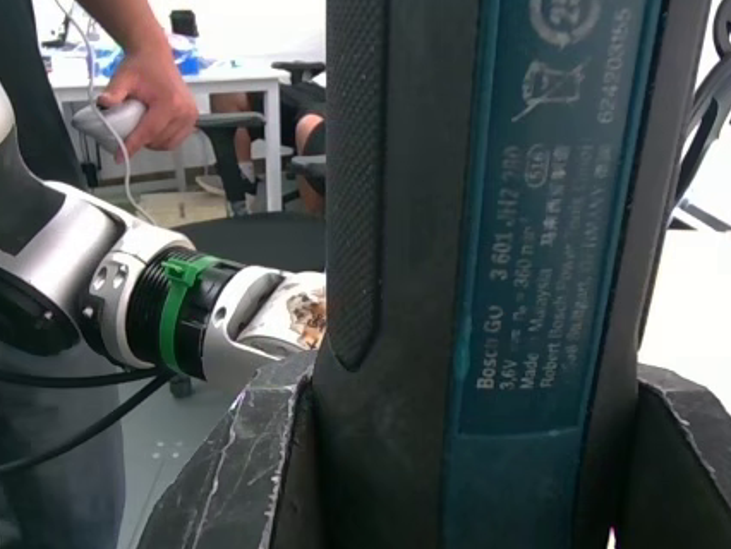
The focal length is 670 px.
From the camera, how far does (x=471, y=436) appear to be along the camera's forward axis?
0.219ft

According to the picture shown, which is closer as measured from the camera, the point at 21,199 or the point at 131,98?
the point at 21,199

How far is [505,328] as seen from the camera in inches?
2.47

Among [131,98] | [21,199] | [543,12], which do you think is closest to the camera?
[543,12]

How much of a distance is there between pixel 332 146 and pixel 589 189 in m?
0.03

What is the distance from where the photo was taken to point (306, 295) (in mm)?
282

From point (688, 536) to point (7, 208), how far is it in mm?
300

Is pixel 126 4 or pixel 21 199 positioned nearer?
pixel 21 199

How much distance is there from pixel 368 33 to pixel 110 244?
0.28m

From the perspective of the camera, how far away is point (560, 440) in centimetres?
6.9

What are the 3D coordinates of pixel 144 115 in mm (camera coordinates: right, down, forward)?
(-209, -150, 667)

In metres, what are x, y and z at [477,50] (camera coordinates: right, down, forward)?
(0.009, -0.019, 0.056)

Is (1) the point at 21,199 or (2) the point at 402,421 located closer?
(2) the point at 402,421

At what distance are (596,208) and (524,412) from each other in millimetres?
21

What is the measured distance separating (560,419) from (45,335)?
0.29m

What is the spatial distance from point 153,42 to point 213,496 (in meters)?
0.71

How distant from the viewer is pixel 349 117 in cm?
6.4

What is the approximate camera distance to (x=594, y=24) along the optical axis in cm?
5.7

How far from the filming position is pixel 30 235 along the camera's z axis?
0.31 m

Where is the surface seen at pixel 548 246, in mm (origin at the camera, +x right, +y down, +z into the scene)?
(17, -3, 61)

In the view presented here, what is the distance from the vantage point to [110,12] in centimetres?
70.0

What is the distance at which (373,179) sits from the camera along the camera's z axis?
2.48 inches

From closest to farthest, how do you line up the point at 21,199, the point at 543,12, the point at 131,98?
the point at 543,12, the point at 21,199, the point at 131,98
